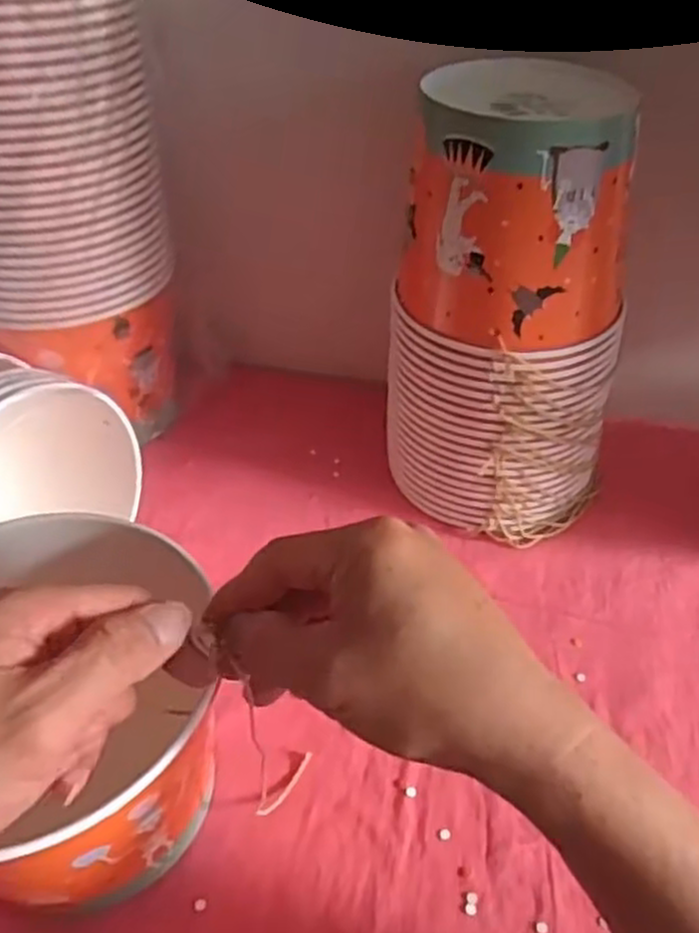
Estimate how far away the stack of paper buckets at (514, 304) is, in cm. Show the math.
Endpoints: (526, 58), (489, 538)
Real span ≈ 33.0 cm
Span in pixels = √((526 - 489)² + (538 - 58)²) = 481 px
Focal length ≈ 790 px
Distance from the camera = focal length · real span / span in pixels = 790 · 33.0 / 481 = 54.2 cm
